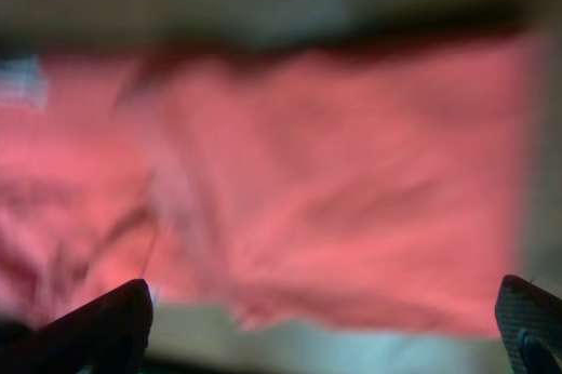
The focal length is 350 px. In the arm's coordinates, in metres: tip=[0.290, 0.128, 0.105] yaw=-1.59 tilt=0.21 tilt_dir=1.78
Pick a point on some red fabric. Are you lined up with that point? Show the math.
Red fabric: at (328, 161)
Spot straight below the gripper: (364, 144)
Offset right in the image ≈ -0.021 m
Offset up in the image ≈ -0.012 m
Image right, in the arm's axes = (cos(yaw), sin(yaw)) = (cos(-1.59), sin(-1.59)) = (-0.019, -1.000)
Image up, in the arm's axes = (-sin(yaw), cos(yaw)) = (1.000, -0.019)
Move = offset right × image right + offset up × image up = -0.021 × (-0.019, -1.000) + (-0.012) × (1.000, -0.019) = (-0.012, 0.021) m
Goal = tip + move = (0.290, 0.128) + (-0.012, 0.021) = (0.278, 0.149) m
Distance to move = √((-0.012)² + 0.021²) = 0.024 m
Lined up (within 0.02 m)? 0.024 ≥ 0.02, so no
